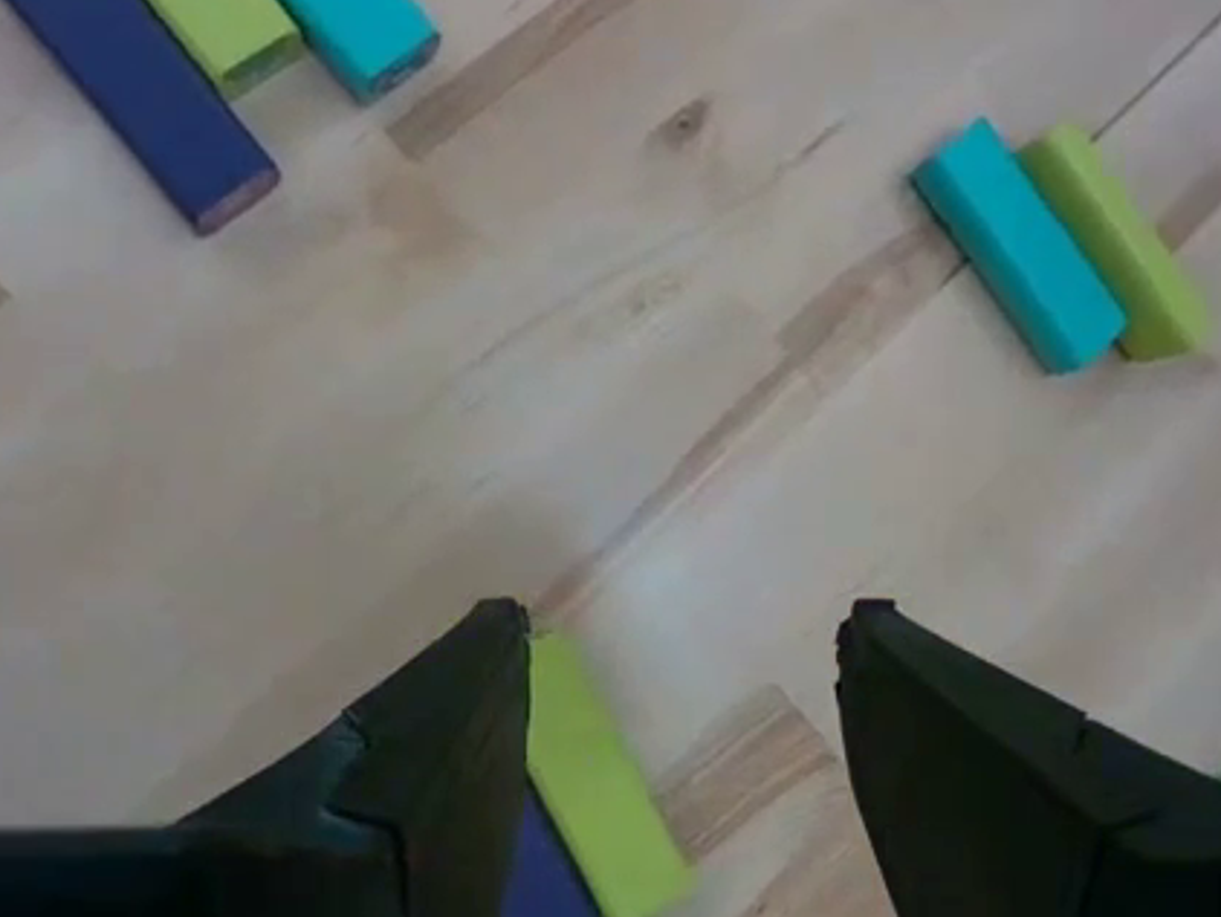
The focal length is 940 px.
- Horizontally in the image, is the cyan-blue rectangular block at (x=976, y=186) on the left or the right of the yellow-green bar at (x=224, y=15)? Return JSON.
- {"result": "right"}
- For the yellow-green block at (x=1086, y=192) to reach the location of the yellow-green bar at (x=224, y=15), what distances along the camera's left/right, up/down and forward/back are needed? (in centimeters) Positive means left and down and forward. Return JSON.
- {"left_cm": 22.7, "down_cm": -2.9, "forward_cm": -4.3}
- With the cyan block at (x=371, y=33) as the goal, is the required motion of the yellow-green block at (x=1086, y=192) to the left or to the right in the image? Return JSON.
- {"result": "left"}
